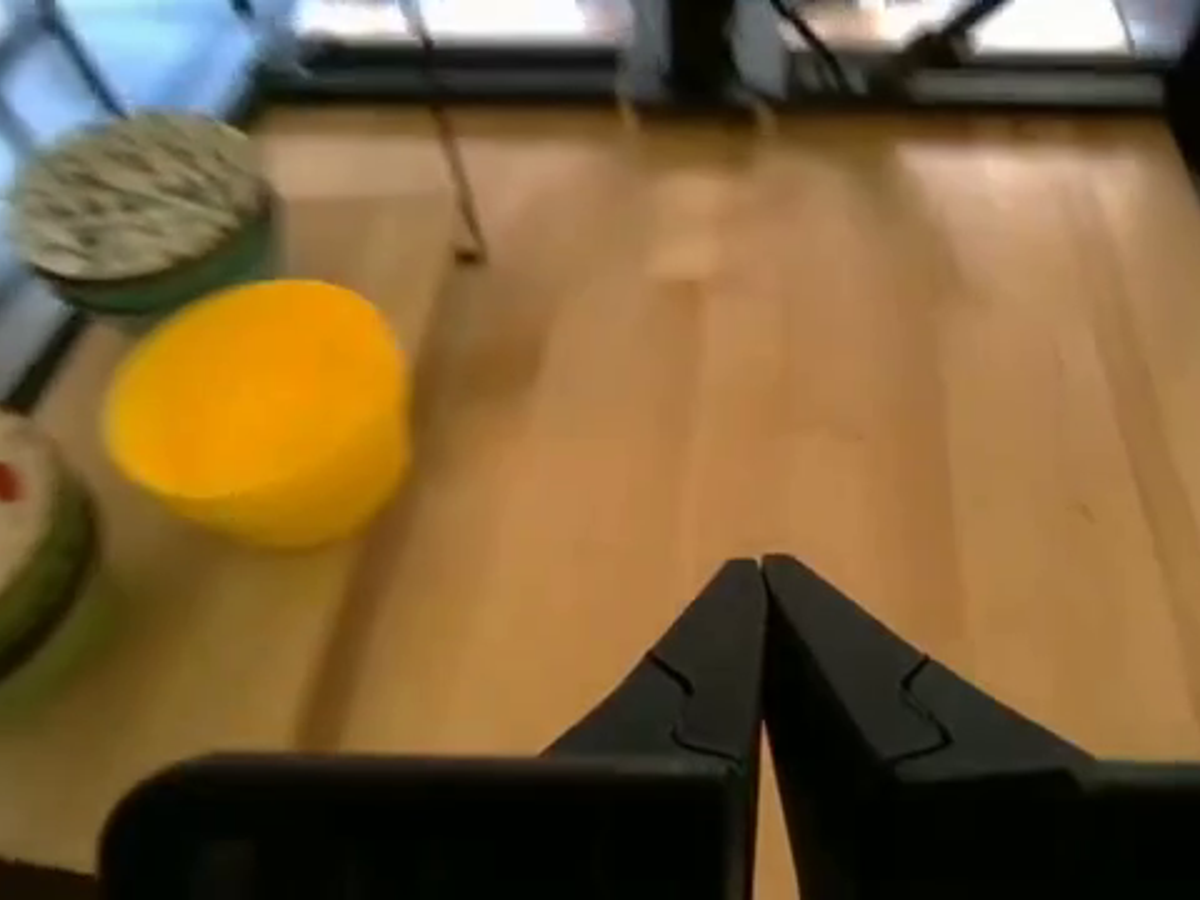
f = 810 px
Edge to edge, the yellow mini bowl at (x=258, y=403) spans 0.121 m.
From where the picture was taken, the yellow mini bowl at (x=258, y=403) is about 0.373 m away.
